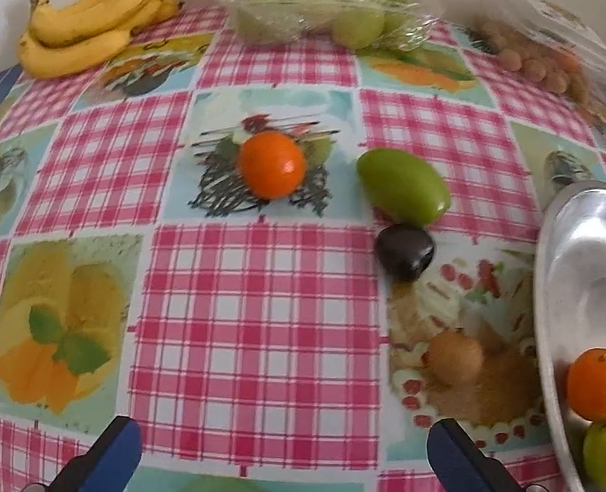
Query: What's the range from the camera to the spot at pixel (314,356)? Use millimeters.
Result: about 157 millimeters
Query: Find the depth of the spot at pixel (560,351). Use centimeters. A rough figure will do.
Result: about 16 centimeters
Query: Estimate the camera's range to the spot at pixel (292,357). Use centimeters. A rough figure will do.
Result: about 16 centimeters
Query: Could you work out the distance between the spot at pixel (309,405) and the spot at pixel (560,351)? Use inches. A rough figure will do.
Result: about 6 inches
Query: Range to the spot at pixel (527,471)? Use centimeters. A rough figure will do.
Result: about 13 centimeters
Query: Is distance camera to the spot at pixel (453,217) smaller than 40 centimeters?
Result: yes
